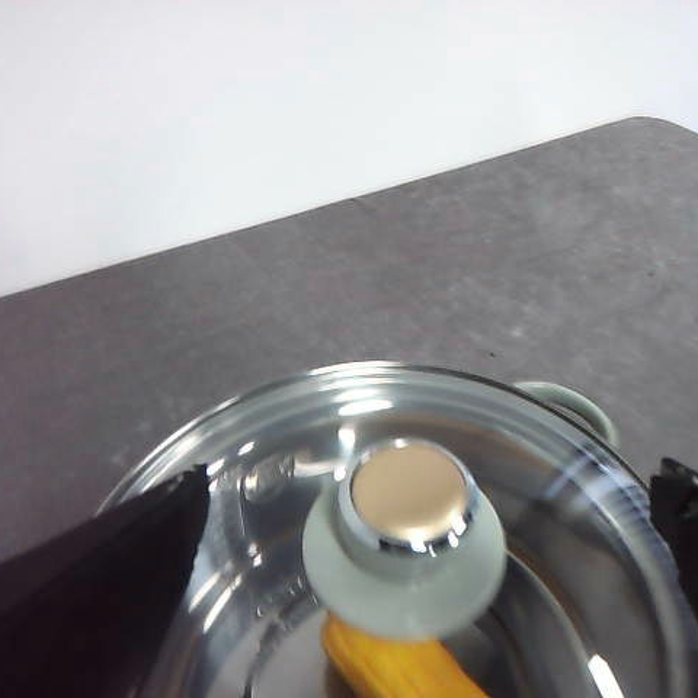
Suppose a straight sweep across the picture passes the corn seen at <380, 668> and then the lid seen at <589, 617>. Does it end on the right or left side? Return JSON.
=> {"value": "right"}
For someone facing the camera, would it be right to tell them the corn seen at <380, 668> is on their left compared to the lid seen at <589, 617>? Return JSON.
=> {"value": "no"}
